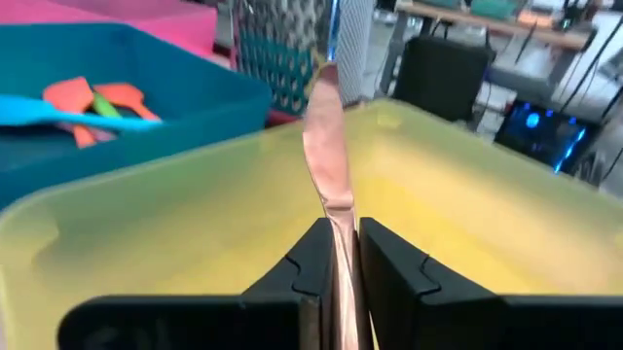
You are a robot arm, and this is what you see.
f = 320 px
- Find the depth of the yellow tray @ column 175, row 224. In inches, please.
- ~6.5 inches
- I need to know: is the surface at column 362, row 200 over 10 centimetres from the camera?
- yes
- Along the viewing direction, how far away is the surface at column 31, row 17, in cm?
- ~40.0 centimetres
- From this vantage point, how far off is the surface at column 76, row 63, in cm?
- ~33.2 centimetres
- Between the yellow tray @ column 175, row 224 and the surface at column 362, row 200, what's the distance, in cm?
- ~14.2 centimetres
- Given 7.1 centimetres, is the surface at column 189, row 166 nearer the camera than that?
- no
